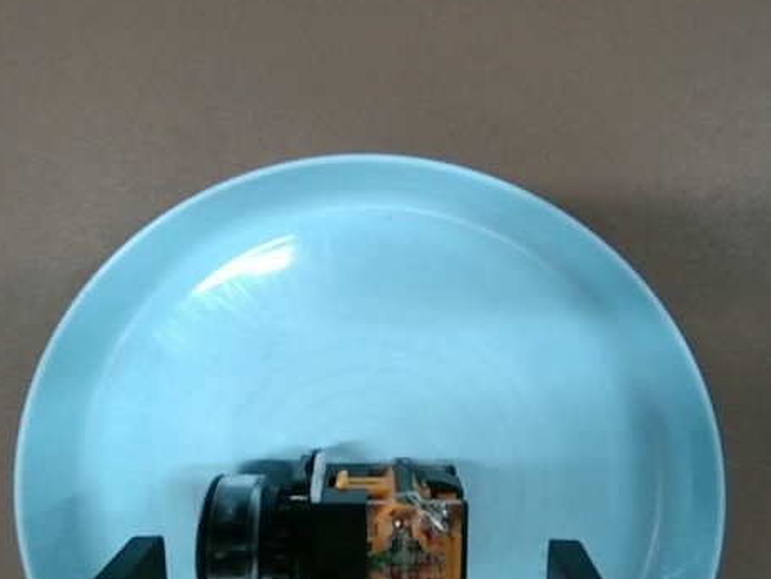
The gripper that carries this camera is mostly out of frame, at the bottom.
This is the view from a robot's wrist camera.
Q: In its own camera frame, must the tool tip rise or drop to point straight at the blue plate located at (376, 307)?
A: Up.
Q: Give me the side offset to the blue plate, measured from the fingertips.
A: Right 0.5 centimetres.
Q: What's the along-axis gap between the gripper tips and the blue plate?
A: 1.5 centimetres.
